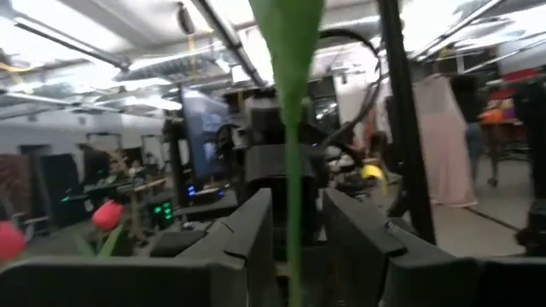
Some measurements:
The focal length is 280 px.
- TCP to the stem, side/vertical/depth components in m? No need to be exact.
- 0.00 m to the left, then 0.01 m down, then 0.01 m forward
